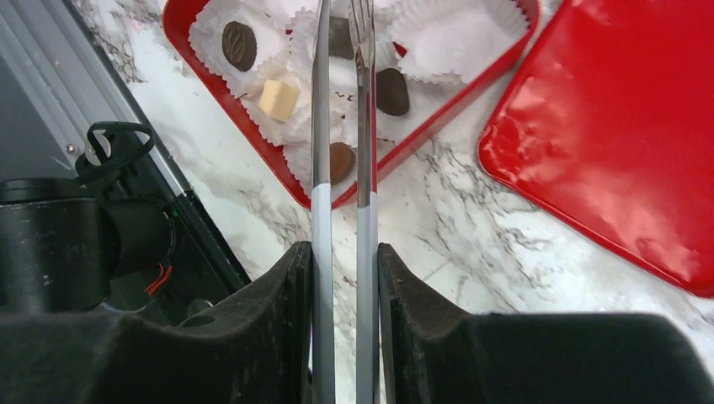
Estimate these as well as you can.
### Could you estimate how far the surface at (407, 242) is from the camera? Measure in m. Round it.
Relative to the camera, the surface at (407, 242) sits at a depth of 0.28 m.

### What's the z-distance of the red box at (442, 113) from the camera? Measure in m. Round it.
Seen from the camera, the red box at (442, 113) lies at a depth of 0.21 m.

### What's the z-distance of the surface at (610, 92) from the camera? Measure in m. Round it.
Seen from the camera, the surface at (610, 92) lies at a depth of 0.23 m.

### is the surface at (249, 330) closer than 0.037 m to the camera
no

### What's the z-distance of the surface at (269, 67) from the camera? Measure in m. Round it.
Relative to the camera, the surface at (269, 67) sits at a depth of 0.27 m.

### The surface at (78, 282) vs the surface at (434, 336), which is nearer the lens?
Between the surface at (78, 282) and the surface at (434, 336), the lens is nearest to the surface at (434, 336).

